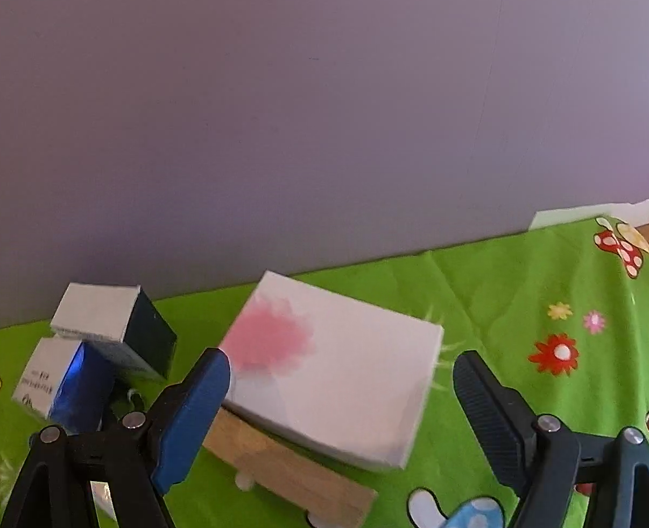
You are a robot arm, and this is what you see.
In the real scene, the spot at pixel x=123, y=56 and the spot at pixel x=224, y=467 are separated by 7.0in, point to point.
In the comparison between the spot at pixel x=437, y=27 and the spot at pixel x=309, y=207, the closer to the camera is the spot at pixel x=437, y=27.
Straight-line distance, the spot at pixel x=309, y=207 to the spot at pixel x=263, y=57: 3.1in.
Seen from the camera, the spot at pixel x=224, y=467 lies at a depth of 5.1in.
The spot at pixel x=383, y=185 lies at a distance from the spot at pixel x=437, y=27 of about 3.3in.
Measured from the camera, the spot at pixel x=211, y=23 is 3.6in away.
